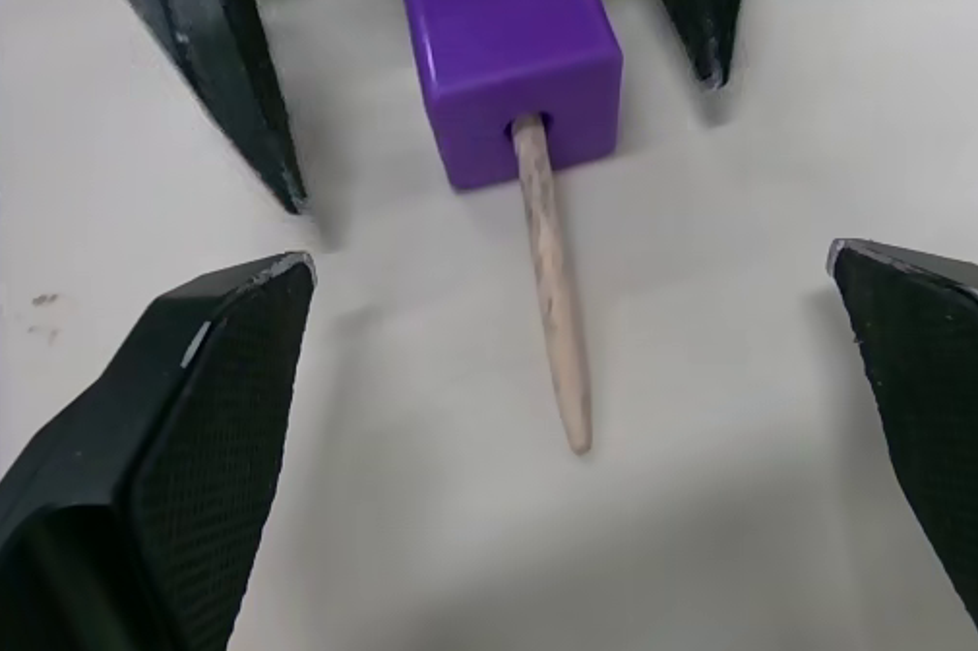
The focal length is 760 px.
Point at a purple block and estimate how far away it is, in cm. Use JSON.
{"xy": [512, 37], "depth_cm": 10.7}
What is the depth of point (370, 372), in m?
0.112
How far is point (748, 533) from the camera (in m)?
0.098
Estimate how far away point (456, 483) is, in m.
0.104
